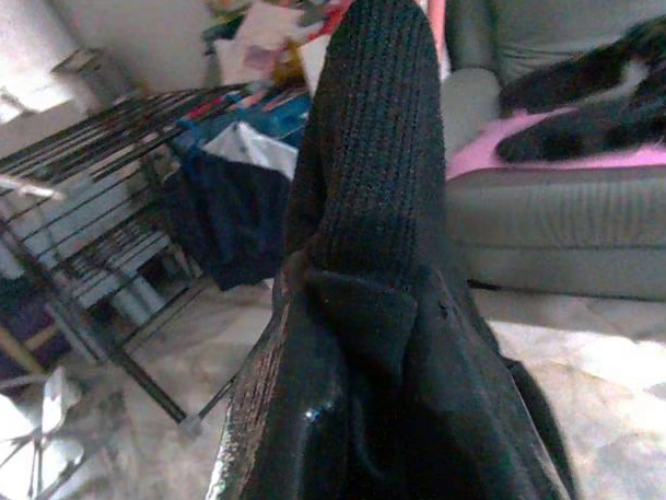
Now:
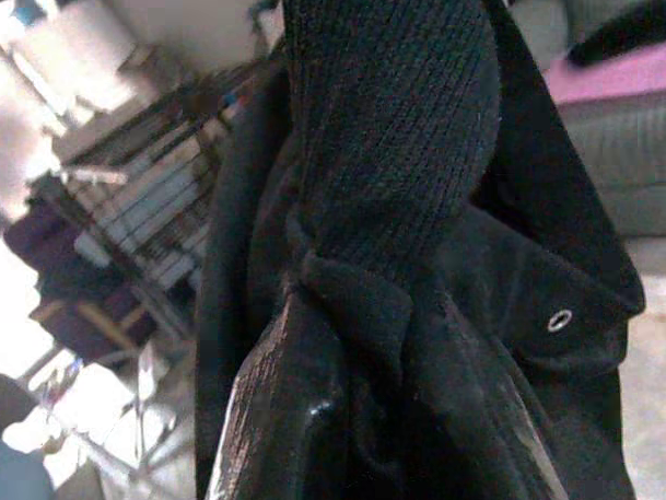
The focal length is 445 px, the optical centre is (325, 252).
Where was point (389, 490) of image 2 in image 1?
on the gripper
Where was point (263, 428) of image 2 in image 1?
on the gripper
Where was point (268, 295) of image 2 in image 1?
hidden
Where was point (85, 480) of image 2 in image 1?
out of view
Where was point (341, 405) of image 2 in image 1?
on the gripper
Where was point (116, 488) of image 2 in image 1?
out of view
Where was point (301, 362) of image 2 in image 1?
on the gripper
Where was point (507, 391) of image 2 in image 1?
on the gripper
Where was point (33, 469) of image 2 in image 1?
out of view
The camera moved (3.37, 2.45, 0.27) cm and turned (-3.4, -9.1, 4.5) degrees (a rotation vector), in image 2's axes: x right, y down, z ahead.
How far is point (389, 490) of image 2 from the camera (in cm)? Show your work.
Same point in image 1: it moves with the camera, so can't triangulate
Depth by eye ≈ 6.4 cm
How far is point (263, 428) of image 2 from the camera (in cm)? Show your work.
Same point in image 1: it moves with the camera, so can't triangulate
Depth by eye ≈ 5.6 cm
